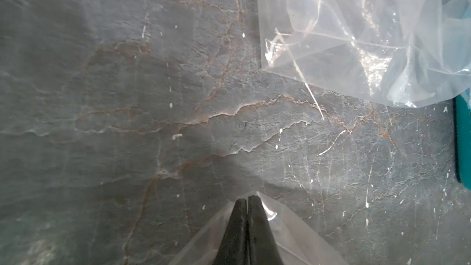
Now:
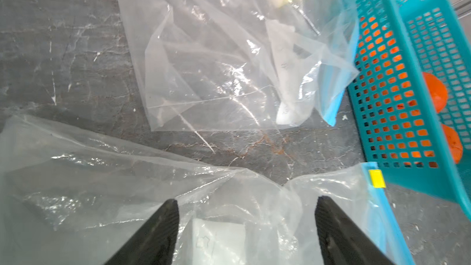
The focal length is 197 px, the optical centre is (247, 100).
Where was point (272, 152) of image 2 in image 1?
[378, 133]
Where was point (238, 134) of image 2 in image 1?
[349, 101]
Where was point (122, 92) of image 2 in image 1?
[231, 5]
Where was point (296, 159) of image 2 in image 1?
[398, 148]
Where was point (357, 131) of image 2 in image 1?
[454, 129]
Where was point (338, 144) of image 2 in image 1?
[436, 140]
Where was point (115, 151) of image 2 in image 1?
[218, 87]
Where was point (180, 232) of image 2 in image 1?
[280, 210]
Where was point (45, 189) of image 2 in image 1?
[132, 119]
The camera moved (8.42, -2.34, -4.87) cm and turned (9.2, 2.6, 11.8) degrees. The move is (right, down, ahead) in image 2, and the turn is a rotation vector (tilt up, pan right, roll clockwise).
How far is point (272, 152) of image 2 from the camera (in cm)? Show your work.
Match in image 1: (378, 133)
Lens distortion: small
Without the rotation = (378, 133) rotated by (-9.2, -2.6, -11.8) degrees = (376, 138)
Disparity in x = 376 - 272 = 104 px
Pixels from centre = 376 - 247 = 129 px
Depth = (focal length · move right - pixels from centre · move ahead) / disparity = (197 · 8.42 - 129 · (-4.87)) / 104 = (1658.74 - (-628.23)) / 104 = 2286.97 / 104 = 22.0 cm
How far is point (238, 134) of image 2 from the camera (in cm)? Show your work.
Match in image 1: (349, 101)
Lens distortion: small
Without the rotation = (349, 101) rotated by (-9.2, -2.6, -11.8) degrees = (340, 113)
Disparity in x = 340 - 238 = 102 px
Pixels from centre = 340 - 247 = 93 px
Depth = (focal length · move right - pixels from centre · move ahead) / disparity = (197 · 8.42 - 93 · (-4.87)) / 102 = (1658.74 - (-452.91)) / 102 = 2111.65 / 102 = 20.7 cm
